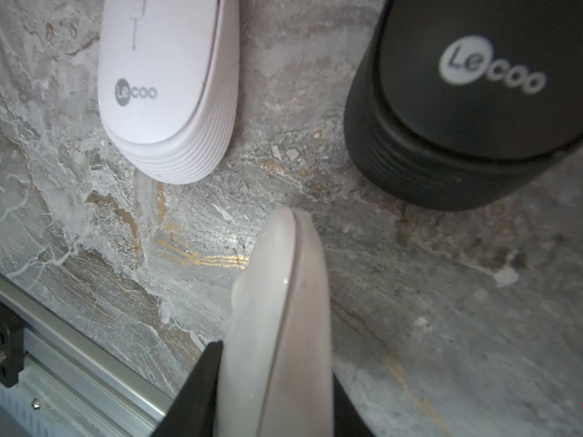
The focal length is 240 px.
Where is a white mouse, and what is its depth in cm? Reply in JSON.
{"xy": [169, 43], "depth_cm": 8.8}
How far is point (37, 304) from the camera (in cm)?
19.9
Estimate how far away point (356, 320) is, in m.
0.108
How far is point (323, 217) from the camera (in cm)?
10.5
